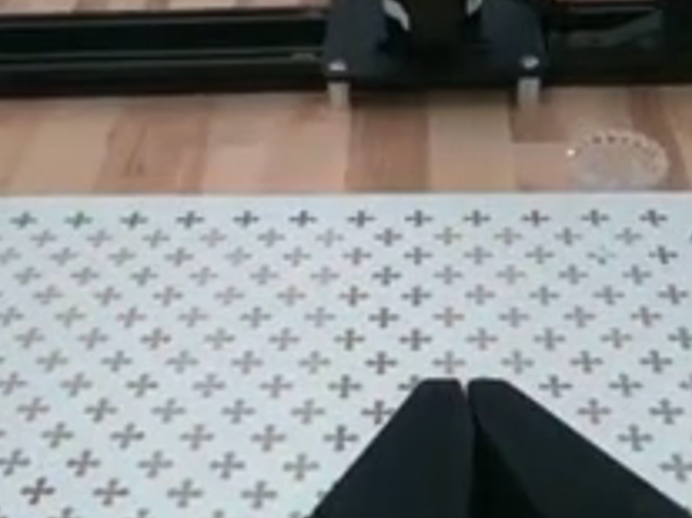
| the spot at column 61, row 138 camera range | 25.2in |
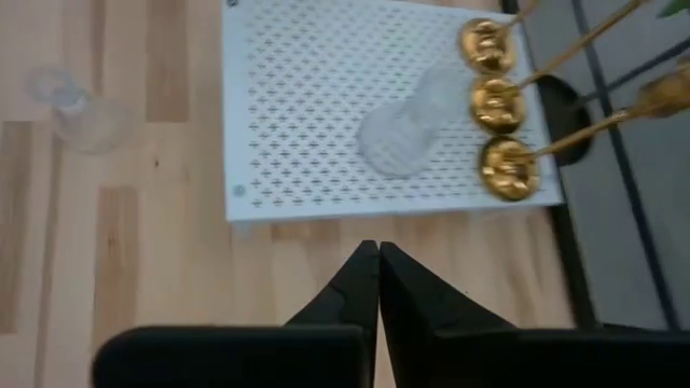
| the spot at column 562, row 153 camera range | 16.9in |
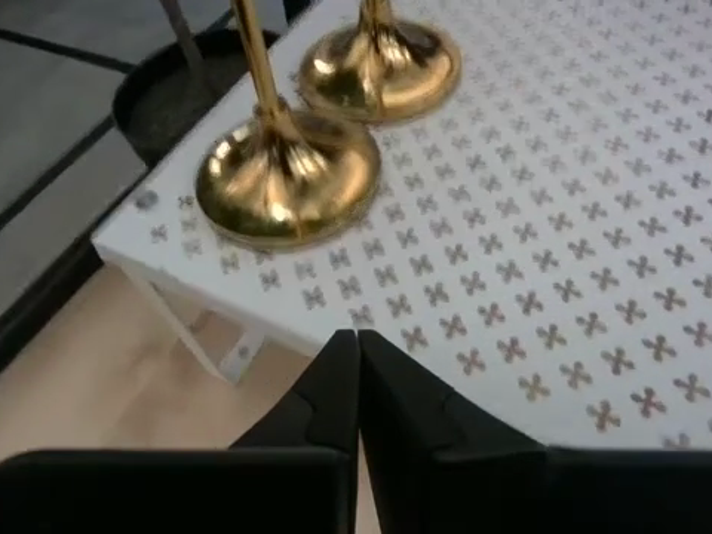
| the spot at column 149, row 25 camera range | 93.2in |
